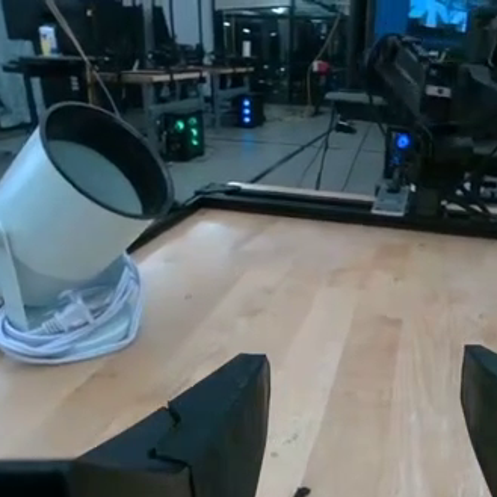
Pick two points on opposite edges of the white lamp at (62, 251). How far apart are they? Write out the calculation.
True span ≈ 20.9 cm
Opposite edges: (32, 361), (102, 111)
Span in the image = √((102 − 32)² + (361 − 111)²) = 260 px
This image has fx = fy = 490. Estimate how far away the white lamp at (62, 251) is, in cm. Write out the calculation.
Distance = focal length × true span ÷ span in the image = 490 × 20.9 ÷ 260 = 39.4 cm
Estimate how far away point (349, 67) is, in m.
1.282
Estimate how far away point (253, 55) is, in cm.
488.8
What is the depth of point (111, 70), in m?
3.806
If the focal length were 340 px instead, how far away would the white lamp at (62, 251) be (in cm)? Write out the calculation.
Distance = focal length × true span ÷ span in the image = 340 × 20.9 ÷ 260 = 27.3 cm
